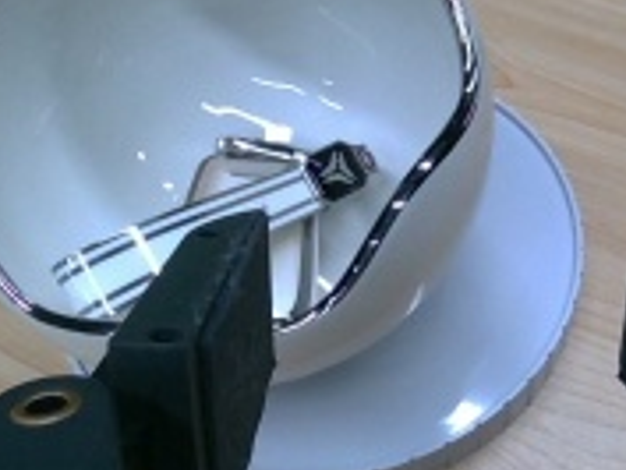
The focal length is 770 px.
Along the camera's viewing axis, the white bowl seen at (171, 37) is 233 mm out.
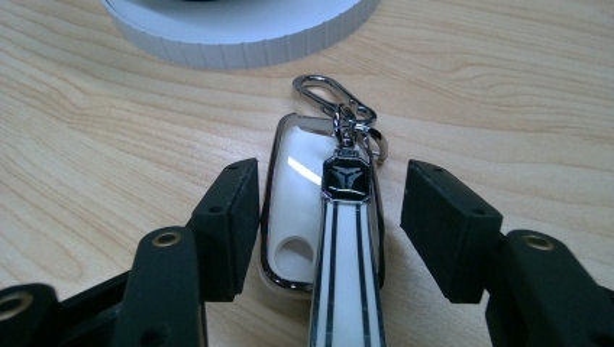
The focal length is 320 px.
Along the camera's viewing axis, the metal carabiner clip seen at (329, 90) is 147 mm out.
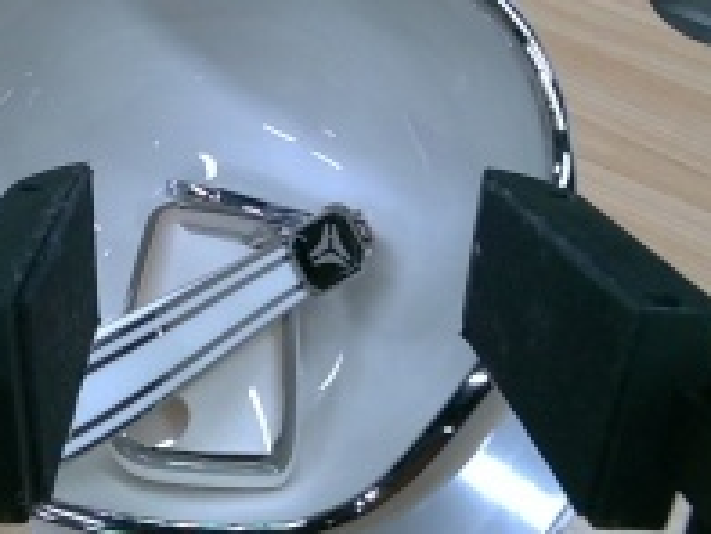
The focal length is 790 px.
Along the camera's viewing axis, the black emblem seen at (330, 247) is 178 mm out.
